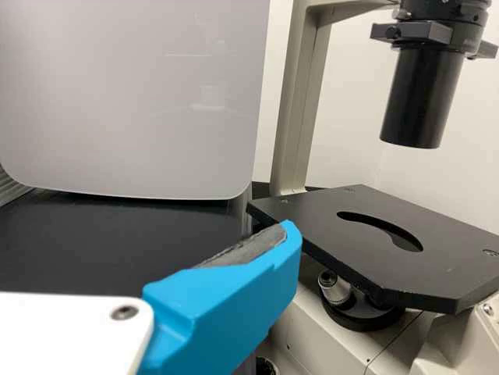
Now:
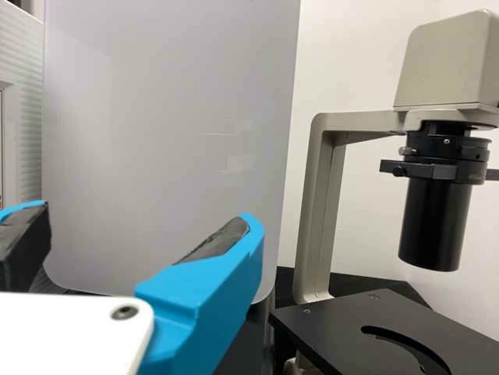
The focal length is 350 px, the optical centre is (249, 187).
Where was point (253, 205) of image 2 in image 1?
[229, 93]
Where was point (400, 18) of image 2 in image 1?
out of view
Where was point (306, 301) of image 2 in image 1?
[281, 194]
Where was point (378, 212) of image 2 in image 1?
[352, 122]
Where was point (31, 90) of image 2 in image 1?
out of view
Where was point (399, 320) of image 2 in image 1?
[373, 207]
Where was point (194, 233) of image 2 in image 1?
[166, 126]
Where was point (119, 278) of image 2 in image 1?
[88, 175]
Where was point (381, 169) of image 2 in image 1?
[372, 36]
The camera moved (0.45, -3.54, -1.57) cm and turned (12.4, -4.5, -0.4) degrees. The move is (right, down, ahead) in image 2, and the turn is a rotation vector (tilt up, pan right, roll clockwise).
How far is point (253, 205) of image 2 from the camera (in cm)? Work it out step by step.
Match in image 1: (229, 93)
Lens distortion: small
With the camera's turn undone = (229, 93) rotated by (-12.4, 4.5, 0.4) degrees = (257, 171)
Shift in y = 171 - 205 = -34 px
Pixels from centre = 171 - 187 = -16 px
Depth = (focal length · move down - pixels from centre · move ahead) / shift = (350 · (-3.54) - (-16) · (-1.57)) / (-34) = (-1239 - 25.12) / (-34) = -1264.12 / (-34) = 37.2 cm
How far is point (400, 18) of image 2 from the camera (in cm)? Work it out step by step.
Match in image 1: out of view, so can't triangulate
Depth ≈ 88.2 cm
